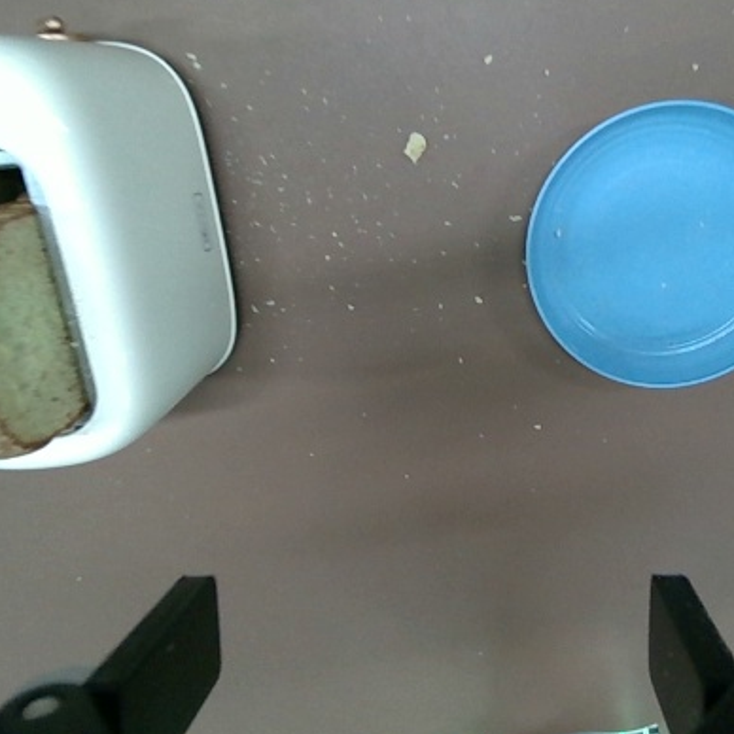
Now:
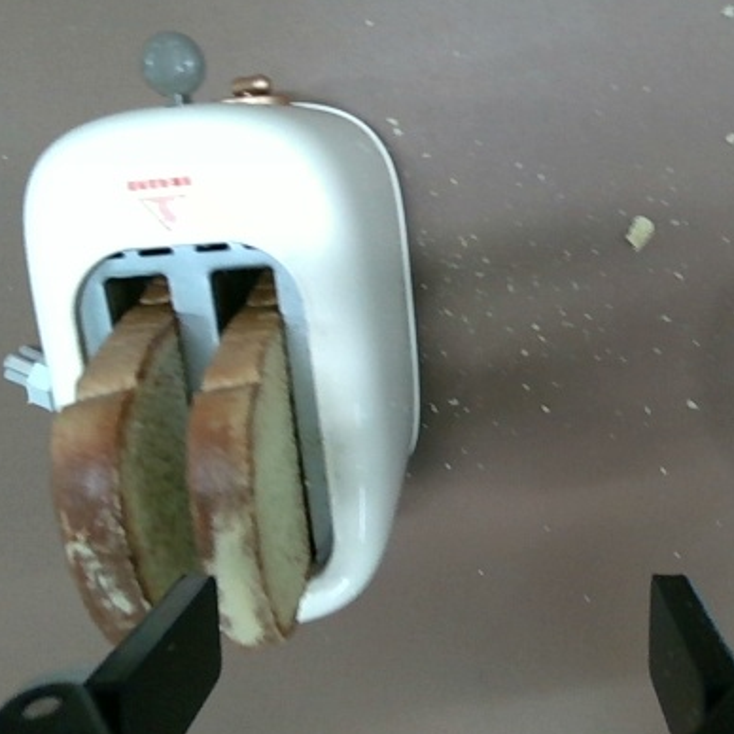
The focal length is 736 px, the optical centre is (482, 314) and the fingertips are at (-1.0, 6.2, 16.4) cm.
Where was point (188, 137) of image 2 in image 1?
out of view
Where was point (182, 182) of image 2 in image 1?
out of view
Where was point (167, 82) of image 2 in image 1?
out of view
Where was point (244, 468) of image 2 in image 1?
out of view
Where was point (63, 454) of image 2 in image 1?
out of view
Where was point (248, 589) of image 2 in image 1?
out of view
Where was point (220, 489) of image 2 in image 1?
out of view
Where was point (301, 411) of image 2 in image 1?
[61, 285]
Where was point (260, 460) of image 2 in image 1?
out of view
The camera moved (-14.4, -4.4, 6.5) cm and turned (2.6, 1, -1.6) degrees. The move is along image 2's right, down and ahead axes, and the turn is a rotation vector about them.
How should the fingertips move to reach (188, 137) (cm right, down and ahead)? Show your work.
In image 1: out of view, so can't triangulate
Estimated depth ~ 26.6 cm
Right of the camera = (x - centre x) * depth / focal length = (188 - 482) * 26.6 / 736 = -10.6 cm
Down from the camera = (y - centre y) * depth / focal length = (137 - 314) * 26.6 / 736 = -6.4 cm
From the fingertips = (right, down, depth) - fingertips = (-10.6, -6.4, 26.6) - (-1.0, 6.2, 16.4) = (-9.6, -12.6, 10.2) cm
Between the fingers? no
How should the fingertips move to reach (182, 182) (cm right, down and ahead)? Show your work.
In image 1: out of view, so can't triangulate
Estimated depth ~ 26.6 cm
Right of the camera = (x - centre x) * depth / focal length = (182 - 482) * 26.6 / 736 = -10.8 cm
Down from the camera = (y - centre y) * depth / focal length = (182 - 314) * 26.6 / 736 = -4.8 cm
From the fingertips = (right, down, depth) - fingertips = (-10.8, -4.8, 26.6) - (-1.0, 6.2, 16.4) = (-9.8, -11.0, 10.2) cm
Between the fingers? no
